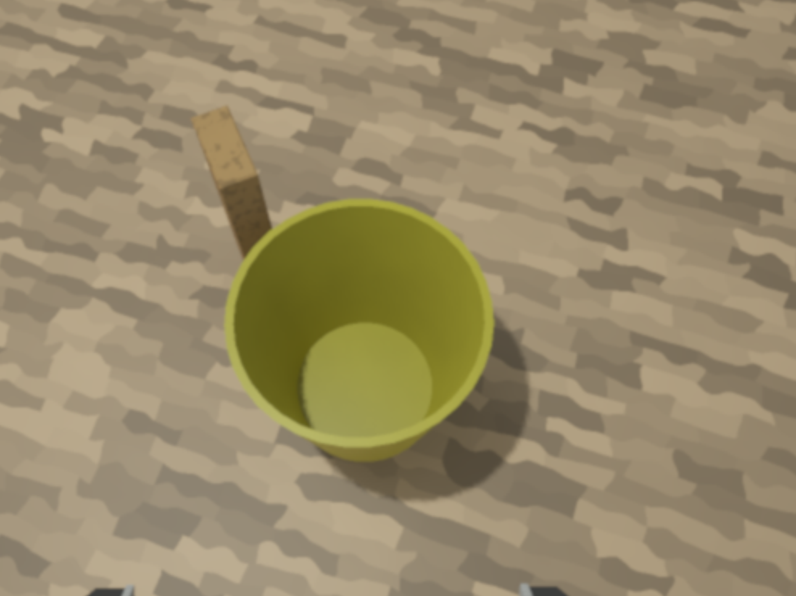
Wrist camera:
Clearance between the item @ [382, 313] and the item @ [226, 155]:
1.1cm
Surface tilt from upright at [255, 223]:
0°
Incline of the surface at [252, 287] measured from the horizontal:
80°
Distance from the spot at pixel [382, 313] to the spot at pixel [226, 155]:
10.5cm
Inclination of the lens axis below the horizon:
66°
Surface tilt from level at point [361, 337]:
0°
